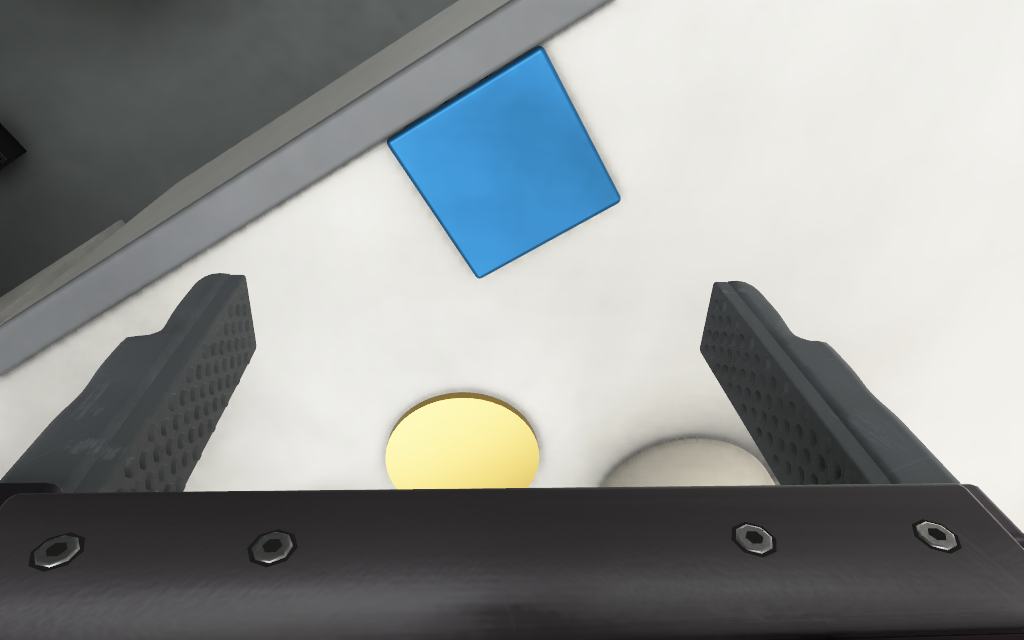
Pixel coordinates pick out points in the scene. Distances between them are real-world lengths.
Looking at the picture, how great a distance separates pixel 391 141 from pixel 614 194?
7.8 cm

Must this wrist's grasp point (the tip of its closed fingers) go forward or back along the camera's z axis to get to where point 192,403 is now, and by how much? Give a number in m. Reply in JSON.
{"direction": "back", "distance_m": 0.040}

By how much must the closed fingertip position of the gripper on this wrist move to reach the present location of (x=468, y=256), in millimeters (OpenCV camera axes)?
(-9, -22, 79)

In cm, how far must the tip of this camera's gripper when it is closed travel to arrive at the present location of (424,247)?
8.8

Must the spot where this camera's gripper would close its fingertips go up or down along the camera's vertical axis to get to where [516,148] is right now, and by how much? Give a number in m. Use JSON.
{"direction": "up", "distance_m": 0.056}

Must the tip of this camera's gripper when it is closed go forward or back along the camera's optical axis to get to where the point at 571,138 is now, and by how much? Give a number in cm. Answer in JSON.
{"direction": "forward", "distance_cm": 6.0}

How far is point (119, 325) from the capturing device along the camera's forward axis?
253mm

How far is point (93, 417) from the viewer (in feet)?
0.342

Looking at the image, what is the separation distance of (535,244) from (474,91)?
2.25 inches

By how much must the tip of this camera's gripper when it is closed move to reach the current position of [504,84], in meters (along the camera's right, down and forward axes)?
(0.004, -0.074, 0.051)

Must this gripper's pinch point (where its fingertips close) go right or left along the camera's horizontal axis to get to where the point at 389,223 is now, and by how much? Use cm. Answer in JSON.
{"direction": "left", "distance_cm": 3.7}

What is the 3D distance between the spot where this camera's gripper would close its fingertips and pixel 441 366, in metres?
0.110

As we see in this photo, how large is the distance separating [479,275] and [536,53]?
7.9 centimetres

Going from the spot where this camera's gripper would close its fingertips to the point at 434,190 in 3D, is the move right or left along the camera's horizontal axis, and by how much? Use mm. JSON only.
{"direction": "left", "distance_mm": 20}

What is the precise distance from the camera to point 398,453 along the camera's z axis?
0.935ft

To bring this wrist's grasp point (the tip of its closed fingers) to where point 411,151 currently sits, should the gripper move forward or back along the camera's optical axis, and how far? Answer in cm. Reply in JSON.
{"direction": "forward", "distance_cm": 6.0}

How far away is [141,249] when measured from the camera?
0.235 metres

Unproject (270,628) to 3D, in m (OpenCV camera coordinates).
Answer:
(-0.022, 0.028, 0.060)

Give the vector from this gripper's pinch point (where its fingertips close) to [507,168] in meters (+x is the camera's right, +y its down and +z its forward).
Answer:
(0.005, -0.050, 0.064)

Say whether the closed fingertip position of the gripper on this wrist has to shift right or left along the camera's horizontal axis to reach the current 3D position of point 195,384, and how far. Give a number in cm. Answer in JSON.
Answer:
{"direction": "left", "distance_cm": 5.3}
